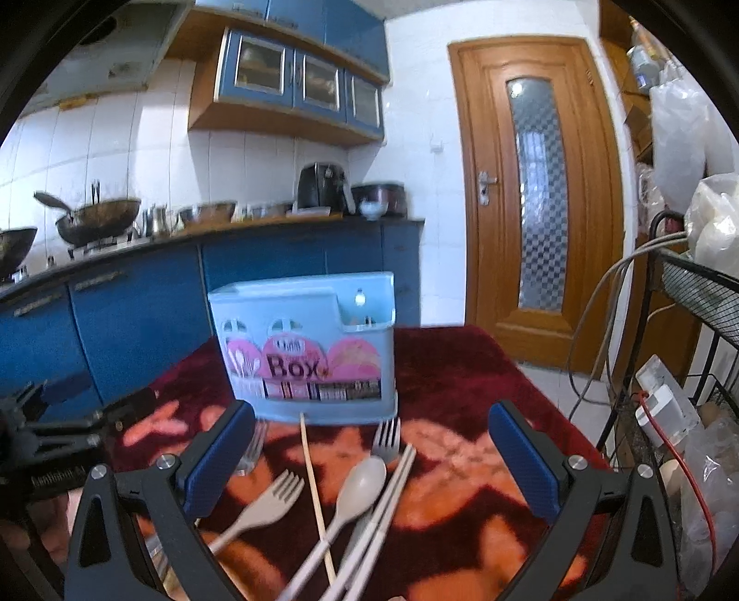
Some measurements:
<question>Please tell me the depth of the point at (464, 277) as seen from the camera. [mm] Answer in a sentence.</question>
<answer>The point at (464, 277) appears at a camera distance of 1540 millimeters.</answer>
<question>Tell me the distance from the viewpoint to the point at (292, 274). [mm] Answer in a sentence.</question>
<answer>The point at (292, 274) lies at roughly 920 millimeters from the camera.</answer>
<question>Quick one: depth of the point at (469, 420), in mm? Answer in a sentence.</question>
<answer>The camera is separated from the point at (469, 420) by 272 millimeters.</answer>
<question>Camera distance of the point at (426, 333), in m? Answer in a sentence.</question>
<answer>From where the picture was taken, the point at (426, 333) is about 0.514 meters away.</answer>
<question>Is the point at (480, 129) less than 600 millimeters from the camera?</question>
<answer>no</answer>
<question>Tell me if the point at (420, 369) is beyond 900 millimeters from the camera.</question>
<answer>no</answer>
